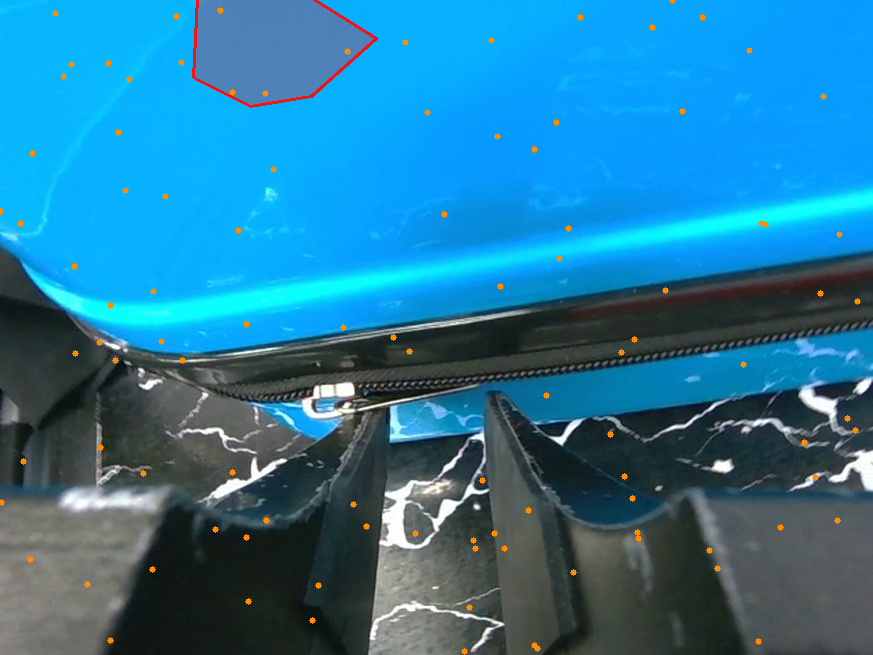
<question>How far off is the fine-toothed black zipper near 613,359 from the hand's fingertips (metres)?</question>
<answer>0.051</answer>
